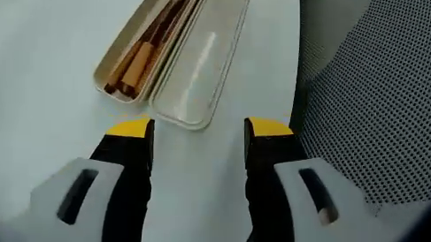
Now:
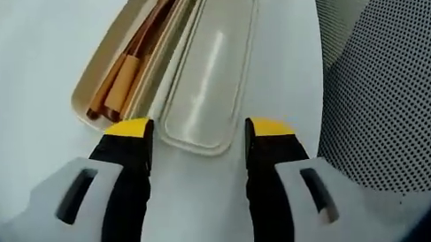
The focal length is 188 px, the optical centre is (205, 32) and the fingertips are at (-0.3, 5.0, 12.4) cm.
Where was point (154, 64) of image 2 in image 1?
[165, 52]
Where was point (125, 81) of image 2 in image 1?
[140, 63]
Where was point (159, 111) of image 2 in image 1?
[154, 93]
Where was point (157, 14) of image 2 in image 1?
[169, 11]
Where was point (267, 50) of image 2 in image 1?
[248, 53]
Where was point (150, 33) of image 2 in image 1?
[163, 25]
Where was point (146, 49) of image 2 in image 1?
[160, 38]
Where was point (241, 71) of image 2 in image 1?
[223, 67]
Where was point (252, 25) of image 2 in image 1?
[238, 30]
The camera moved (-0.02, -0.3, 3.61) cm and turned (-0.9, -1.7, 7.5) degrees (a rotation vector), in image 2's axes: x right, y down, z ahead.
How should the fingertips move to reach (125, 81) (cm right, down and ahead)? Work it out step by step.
In image 1: (140, 63)
Lens distortion: too large to triangulate
Estimated depth ~ 13.4 cm
Right of the camera ~ -6.2 cm
Down from the camera ~ 3.8 cm
From the fingertips = (right, down, depth) - fingertips = (-6.2, 3.8, 13.4) - (-0.3, 5.0, 12.4) = (-5.9, -1.2, 1.0) cm
Between the fingers? no
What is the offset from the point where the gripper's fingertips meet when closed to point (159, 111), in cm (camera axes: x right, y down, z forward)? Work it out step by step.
In image 1: (154, 93)
Lens distortion: too large to triangulate
Estimated depth ~ 13.0 cm
Right of the camera ~ -3.4 cm
Down from the camera ~ 5.9 cm
From the fingertips = (right, down, depth) - fingertips = (-3.4, 5.9, 13.0) - (-0.3, 5.0, 12.4) = (-3.1, 0.9, 0.6) cm
Between the fingers? maybe
